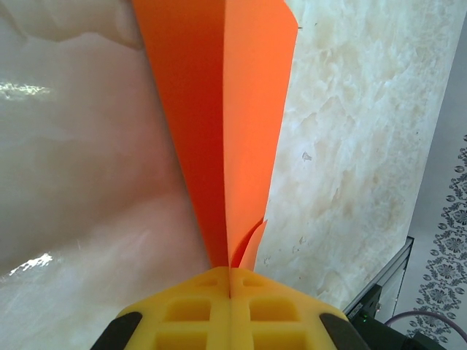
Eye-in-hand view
Lateral offset, tool tip to the orange sheet at 220,54? Use m. Format: JSON Positive means right. -> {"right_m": -0.004}
What's the image-vertical offset of the orange sheet at 220,54 from the gripper's line in the wrist camera? Use m. Format: JSON Count up as positive. -> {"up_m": 0.067}
How far past the fingertips, in the pointing direction, is the orange sheet at 220,54? Use m. Format: JSON -> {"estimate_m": 0.041}
